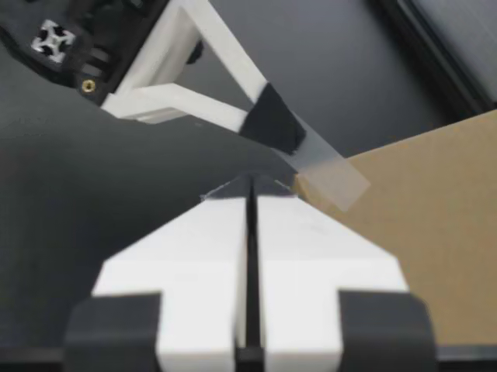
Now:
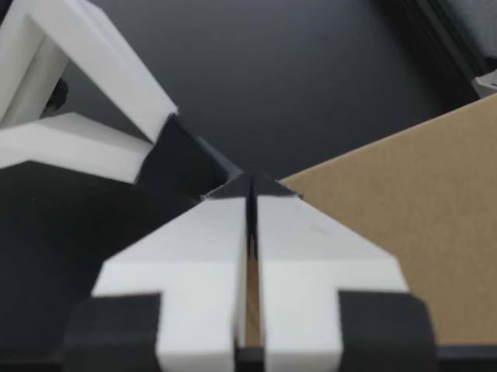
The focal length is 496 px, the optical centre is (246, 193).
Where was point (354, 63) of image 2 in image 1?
[388, 101]
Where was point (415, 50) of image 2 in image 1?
[435, 92]
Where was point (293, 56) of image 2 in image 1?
[341, 94]
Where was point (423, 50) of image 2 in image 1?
[442, 91]
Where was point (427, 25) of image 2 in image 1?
[444, 73]
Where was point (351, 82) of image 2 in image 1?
[386, 115]
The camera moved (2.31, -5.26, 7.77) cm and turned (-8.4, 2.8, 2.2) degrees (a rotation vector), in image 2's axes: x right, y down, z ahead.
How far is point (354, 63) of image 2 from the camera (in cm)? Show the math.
Same point in image 1: (388, 101)
Lens distortion: small
Without the rotation = (388, 101) rotated by (8.4, -2.8, -2.2) degrees = (362, 20)
Parallax in y = 20 - 63 = -43 px
Pixels from centre = 20 - 193 = -173 px
Depth = (focal length × move down - pixels from centre × move ahead) / parallax = (496 × (-5.26) - (-173) × 7.77) / (-43) = (-2608.96 - (-1344.21)) / (-43) = -1264.75 / (-43) = 29.4 cm
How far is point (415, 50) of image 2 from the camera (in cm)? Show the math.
Same point in image 1: (435, 92)
Lens distortion: small
Without the rotation = (435, 92) rotated by (8.4, -2.8, -2.2) degrees = (410, 9)
Parallax in y = 9 - 50 = -41 px
Pixels from centre = 9 - 193 = -184 px
Depth = (focal length × move down - pixels from centre × move ahead) / parallax = (496 × (-5.26) - (-184) × 7.77) / (-41) = (-2608.96 - (-1429.68)) / (-41) = -1179.28 / (-41) = 28.8 cm
